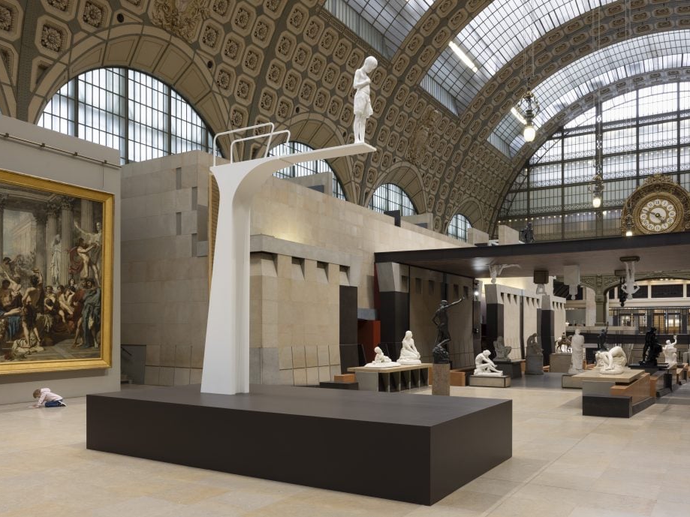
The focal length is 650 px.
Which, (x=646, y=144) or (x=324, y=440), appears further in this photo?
(x=646, y=144)

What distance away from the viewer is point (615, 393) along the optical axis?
14958 millimetres

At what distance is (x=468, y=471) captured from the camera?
8.11 metres

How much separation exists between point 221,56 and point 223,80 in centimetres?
110

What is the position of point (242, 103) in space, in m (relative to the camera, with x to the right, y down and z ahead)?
(-4.87, -7.40, 30.74)

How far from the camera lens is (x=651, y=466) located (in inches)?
369

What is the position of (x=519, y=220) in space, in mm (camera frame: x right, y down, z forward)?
(17746, -3887, 66042)

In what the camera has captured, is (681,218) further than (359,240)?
Yes

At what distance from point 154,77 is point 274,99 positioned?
6857 millimetres

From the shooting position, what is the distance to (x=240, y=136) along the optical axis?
29.8 metres

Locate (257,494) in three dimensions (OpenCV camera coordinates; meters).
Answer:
(-1.00, 2.71, 7.41)

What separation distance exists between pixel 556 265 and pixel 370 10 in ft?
59.1

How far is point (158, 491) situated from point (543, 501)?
439cm

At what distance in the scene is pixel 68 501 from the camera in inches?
277

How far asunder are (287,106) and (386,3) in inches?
348

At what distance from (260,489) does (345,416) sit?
51.7 inches

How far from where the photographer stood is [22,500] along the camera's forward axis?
279 inches

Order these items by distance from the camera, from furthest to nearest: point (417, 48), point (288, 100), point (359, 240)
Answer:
1. point (417, 48)
2. point (288, 100)
3. point (359, 240)

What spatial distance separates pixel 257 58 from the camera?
30.6 m

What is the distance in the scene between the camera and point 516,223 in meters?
66.2

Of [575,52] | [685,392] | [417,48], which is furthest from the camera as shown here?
[575,52]

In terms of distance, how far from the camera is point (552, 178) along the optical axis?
2570 inches

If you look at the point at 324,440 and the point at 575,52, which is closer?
the point at 324,440
